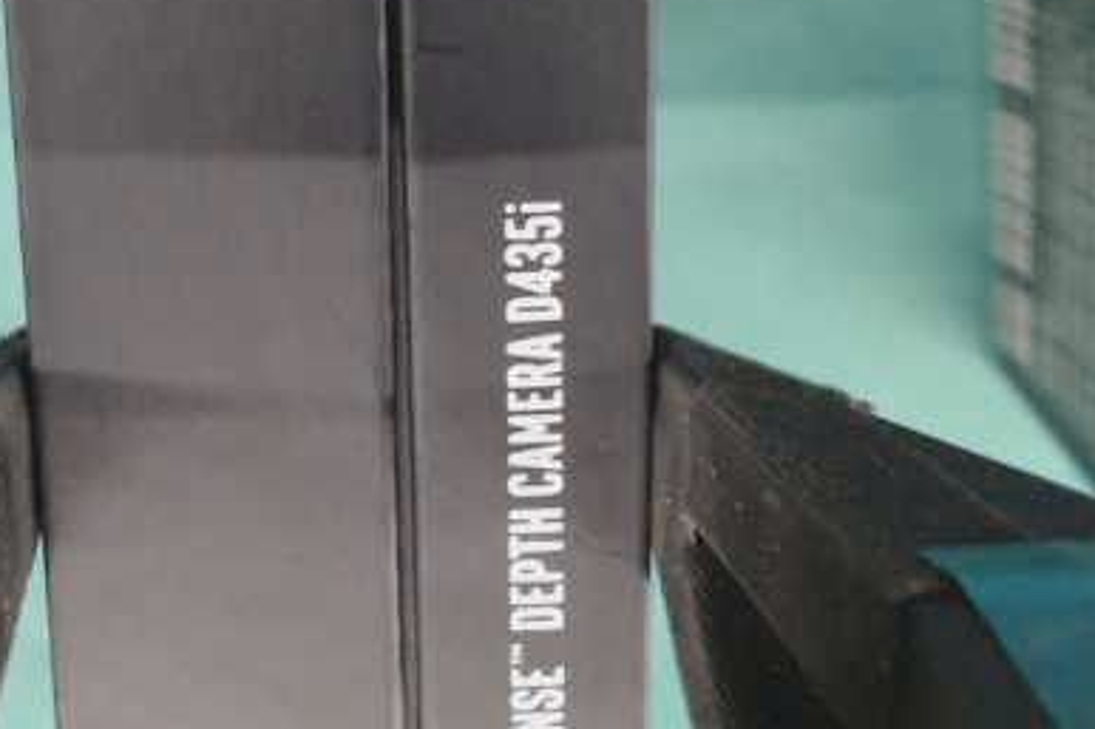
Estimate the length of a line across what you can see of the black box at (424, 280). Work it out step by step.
Actual size ≈ 4.9 cm
Edges: (29, 280), (645, 280)
Apparent size = 645 - 29 = 616 px
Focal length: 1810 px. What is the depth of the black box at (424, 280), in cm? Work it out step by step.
Depth = focal length * actual size / apparent size = 1810 * 4.9 / 616 = 14.4 cm
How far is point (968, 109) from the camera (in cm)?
31.4
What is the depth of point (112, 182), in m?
0.141
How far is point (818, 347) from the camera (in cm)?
33.1
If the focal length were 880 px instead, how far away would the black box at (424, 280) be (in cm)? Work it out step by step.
Depth = focal length * actual size / apparent size = 880 * 4.9 / 616 = 7.0 cm
